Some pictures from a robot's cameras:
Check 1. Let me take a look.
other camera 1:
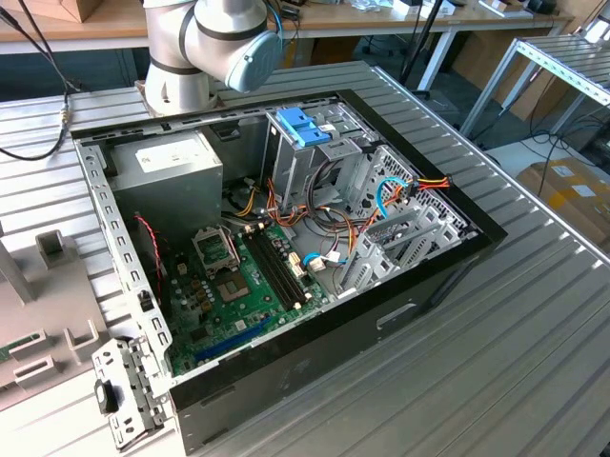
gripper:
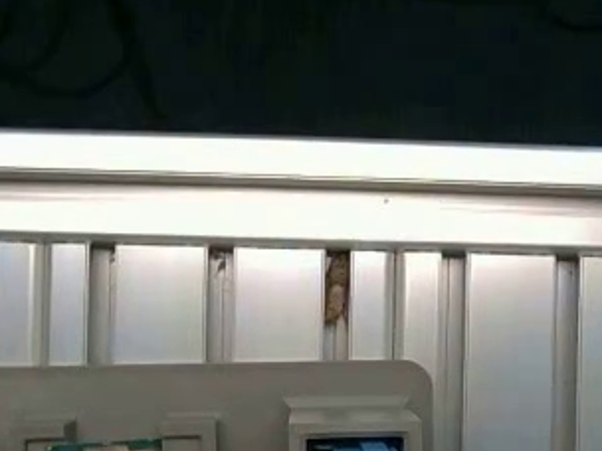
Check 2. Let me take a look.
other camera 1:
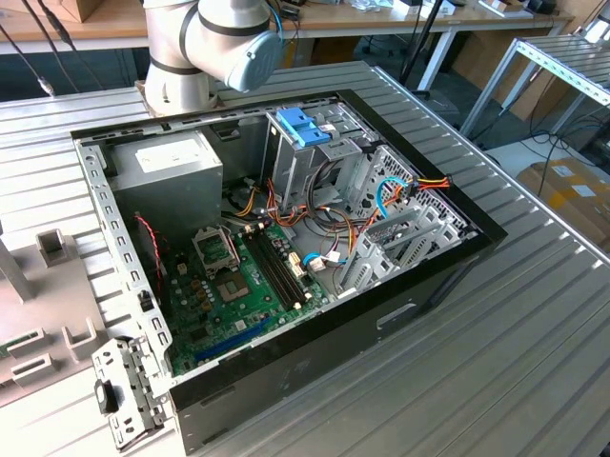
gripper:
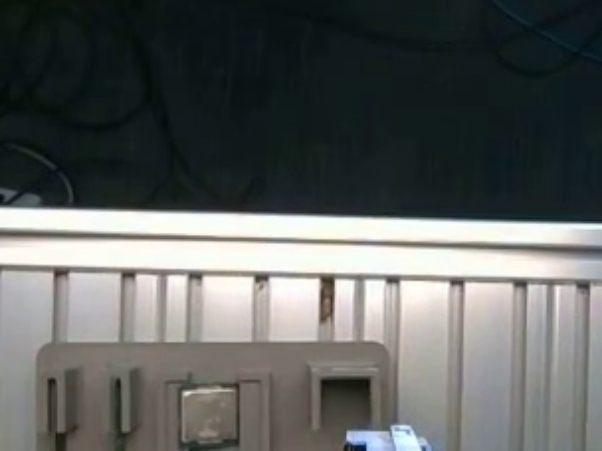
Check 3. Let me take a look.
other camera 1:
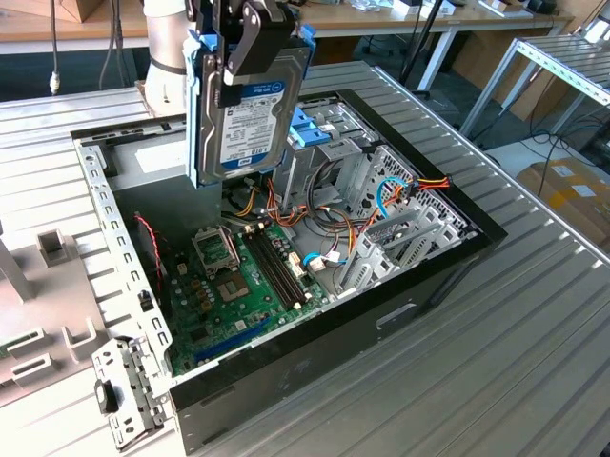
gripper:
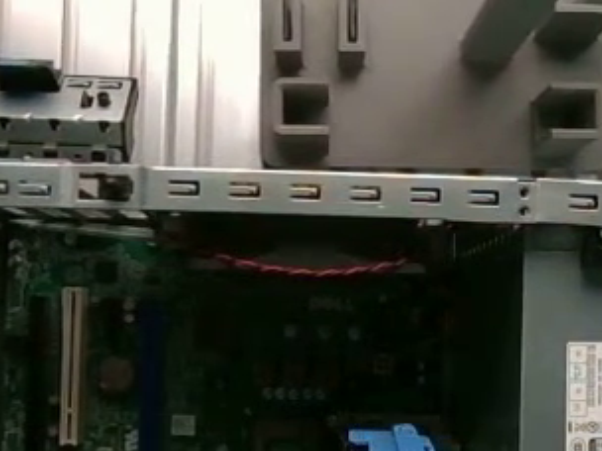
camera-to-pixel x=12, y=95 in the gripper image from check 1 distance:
112.2cm.
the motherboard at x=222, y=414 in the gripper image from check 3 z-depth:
43.2cm.
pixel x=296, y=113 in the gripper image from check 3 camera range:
44.4cm.
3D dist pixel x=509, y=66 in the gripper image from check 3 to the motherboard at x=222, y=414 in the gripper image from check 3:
26.2cm.
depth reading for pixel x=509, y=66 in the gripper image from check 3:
46.7cm.
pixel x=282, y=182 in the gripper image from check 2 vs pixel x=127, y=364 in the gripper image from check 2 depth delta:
85.9cm.
